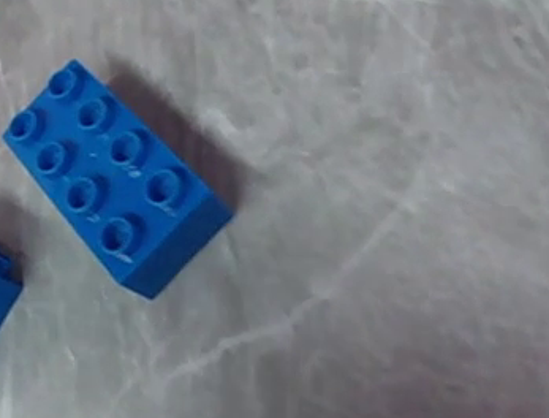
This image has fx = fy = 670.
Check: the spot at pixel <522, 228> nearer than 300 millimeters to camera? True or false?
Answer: True.
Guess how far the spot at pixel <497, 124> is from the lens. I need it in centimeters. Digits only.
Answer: 16.5
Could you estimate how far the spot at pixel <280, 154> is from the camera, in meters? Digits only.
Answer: 0.178
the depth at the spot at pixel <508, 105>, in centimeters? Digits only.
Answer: 16.5
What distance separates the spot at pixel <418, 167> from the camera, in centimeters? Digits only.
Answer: 16.7
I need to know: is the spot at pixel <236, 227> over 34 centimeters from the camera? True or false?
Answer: False.
